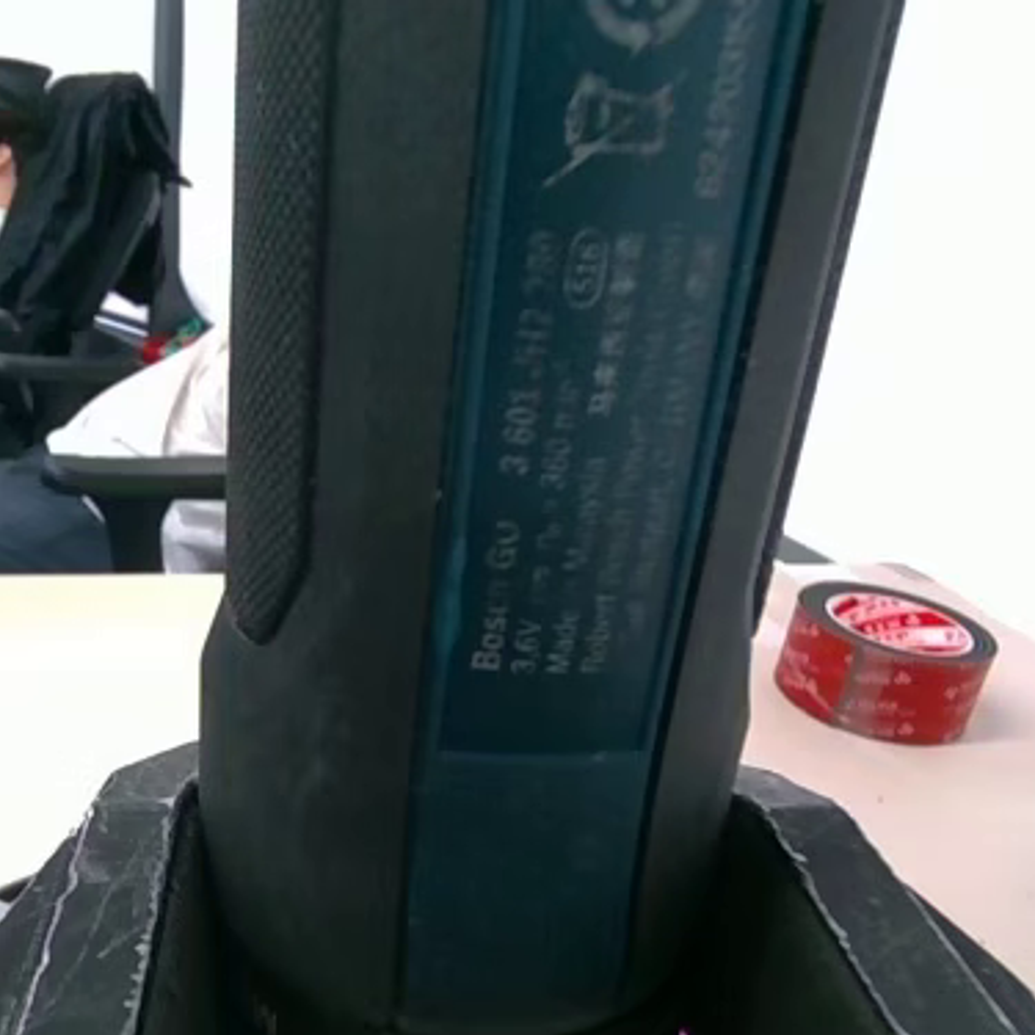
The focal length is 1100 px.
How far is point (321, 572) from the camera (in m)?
0.060
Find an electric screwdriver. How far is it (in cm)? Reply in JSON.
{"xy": [539, 277], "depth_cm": 5.5}
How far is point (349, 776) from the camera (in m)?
0.063
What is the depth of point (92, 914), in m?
0.064
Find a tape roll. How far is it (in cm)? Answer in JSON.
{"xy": [881, 663], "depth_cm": 55.3}
